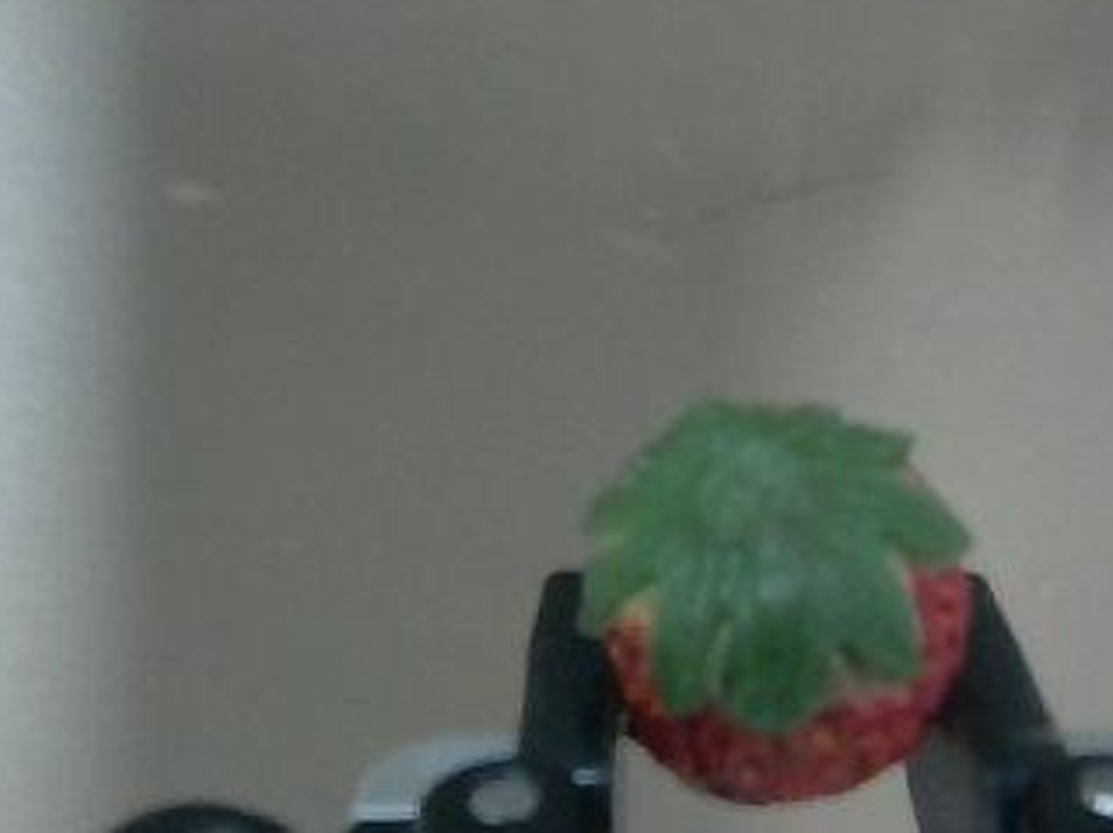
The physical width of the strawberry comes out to 32 millimetres.
